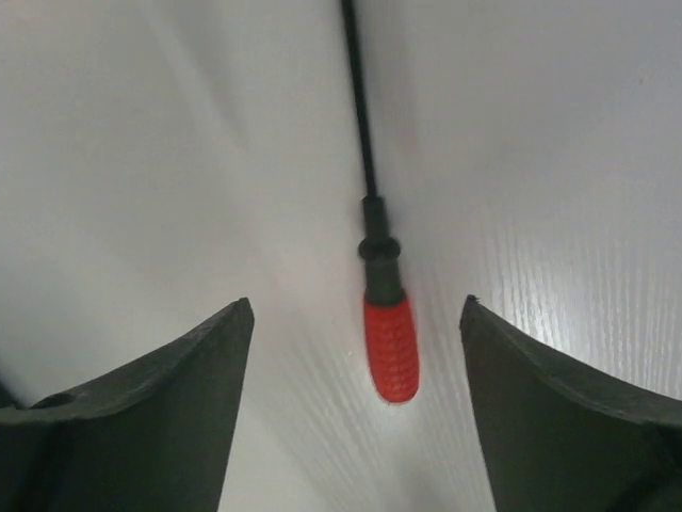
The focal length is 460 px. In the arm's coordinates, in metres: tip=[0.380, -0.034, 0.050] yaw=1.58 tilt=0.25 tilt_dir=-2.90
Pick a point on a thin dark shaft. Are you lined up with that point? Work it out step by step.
Thin dark shaft: pixel (355, 79)
Spot straight below the gripper: (362, 240)
Gap right in the image ≈ -0.003 m
Gap up in the image ≈ 0.060 m
Image right, in the arm's axes = (cos(yaw), sin(yaw)) = (cos(1.58), sin(1.58)) = (-0.009, 1.000)
Image up, in the arm's axes = (-sin(yaw), cos(yaw)) = (-1.000, -0.009)
Move = gap right × image right + gap up × image up = -0.003 × (-0.009, 1.000) + 0.060 × (-1.000, -0.009) = (-0.060, -0.004) m
New position = tip + move = (0.380, -0.034) + (-0.060, -0.004) = (0.320, -0.038) m
Distance to move = √((-0.060)² + (-0.004)²) = 0.060 m
Lined up (within 0.02 m)? 0.060 ≥ 0.02, so no
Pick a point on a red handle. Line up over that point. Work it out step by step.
Red handle: pixel (392, 354)
Spot straight below the gripper: (362, 240)
Gap right in the image ≈ 0.014 m
Gap up in the image ≈ -0.048 m
Image right, in the arm's axes = (cos(yaw), sin(yaw)) = (cos(1.58), sin(1.58)) = (-0.009, 1.000)
Image up, in the arm's axes = (-sin(yaw), cos(yaw)) = (-1.000, -0.009)
Move = gap right × image right + gap up × image up = 0.014 × (-0.009, 1.000) + (-0.048) × (-1.000, -0.009) = (0.048, 0.014) m
New position = tip + move = (0.380, -0.034) + (0.048, 0.014) = (0.428, -0.020) m
Distance to move = √(0.048² + 0.014²) = 0.050 m
Lined up before the move (within 0.02 m)? 0.050 ≥ 0.02, so no
